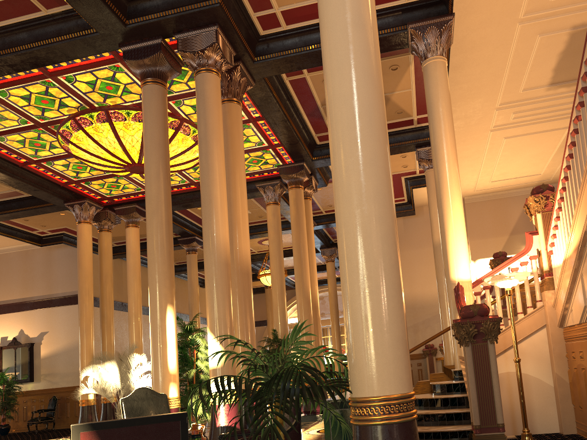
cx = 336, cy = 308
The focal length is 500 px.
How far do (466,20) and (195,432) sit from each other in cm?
751

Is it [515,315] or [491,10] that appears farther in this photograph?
[515,315]

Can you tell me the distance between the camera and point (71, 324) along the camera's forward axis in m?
16.4

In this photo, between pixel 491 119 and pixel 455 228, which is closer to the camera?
pixel 455 228

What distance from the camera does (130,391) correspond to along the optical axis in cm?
1278

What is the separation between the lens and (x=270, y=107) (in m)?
9.04

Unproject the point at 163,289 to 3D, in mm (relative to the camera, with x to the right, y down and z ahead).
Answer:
(-2289, -266, 6713)

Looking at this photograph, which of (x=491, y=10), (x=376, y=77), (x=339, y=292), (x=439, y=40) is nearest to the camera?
(x=376, y=77)

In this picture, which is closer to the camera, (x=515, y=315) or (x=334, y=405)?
(x=334, y=405)

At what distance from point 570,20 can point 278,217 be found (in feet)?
23.8

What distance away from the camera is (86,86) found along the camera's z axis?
8.38m

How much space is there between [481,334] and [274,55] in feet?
18.1

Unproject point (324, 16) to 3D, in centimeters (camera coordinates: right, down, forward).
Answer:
(-7, -172, 294)

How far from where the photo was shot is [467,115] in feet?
35.8

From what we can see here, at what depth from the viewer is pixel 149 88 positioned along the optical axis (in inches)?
278

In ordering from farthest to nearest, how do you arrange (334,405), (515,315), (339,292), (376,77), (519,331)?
(339,292)
(515,315)
(519,331)
(334,405)
(376,77)

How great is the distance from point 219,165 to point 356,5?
4277 mm

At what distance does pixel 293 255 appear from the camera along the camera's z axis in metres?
11.5

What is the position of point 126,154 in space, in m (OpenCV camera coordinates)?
(-4.09, -3.02, 9.78)

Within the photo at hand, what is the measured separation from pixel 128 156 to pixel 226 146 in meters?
3.29

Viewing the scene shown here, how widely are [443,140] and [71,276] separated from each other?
14146 millimetres

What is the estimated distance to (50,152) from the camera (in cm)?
1054

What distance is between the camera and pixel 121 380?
41.0ft
